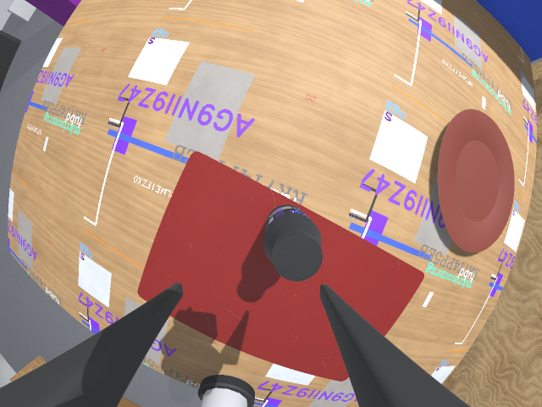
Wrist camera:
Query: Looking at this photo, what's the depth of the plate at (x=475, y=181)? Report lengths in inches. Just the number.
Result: 9.2
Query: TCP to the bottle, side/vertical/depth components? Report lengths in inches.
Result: right 0.9 / up 0.5 / forward 1.3
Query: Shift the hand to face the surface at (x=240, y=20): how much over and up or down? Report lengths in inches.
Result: left 1.1 / up 10.3
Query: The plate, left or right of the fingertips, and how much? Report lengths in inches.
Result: right 12.3
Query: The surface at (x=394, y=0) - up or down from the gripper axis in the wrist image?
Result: up
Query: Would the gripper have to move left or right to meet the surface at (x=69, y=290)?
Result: left
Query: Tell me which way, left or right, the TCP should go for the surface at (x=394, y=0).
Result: right
